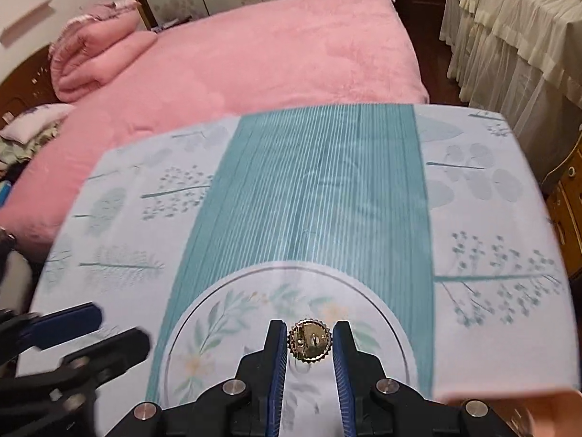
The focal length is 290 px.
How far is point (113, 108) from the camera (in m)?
0.855
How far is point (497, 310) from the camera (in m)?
0.193
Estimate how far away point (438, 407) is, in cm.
7.0
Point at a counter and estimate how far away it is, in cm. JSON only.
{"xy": [486, 199], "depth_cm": 24.0}
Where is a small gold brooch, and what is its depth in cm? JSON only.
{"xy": [310, 341], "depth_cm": 12.0}
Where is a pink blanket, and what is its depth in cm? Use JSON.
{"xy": [257, 56], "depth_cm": 75.5}
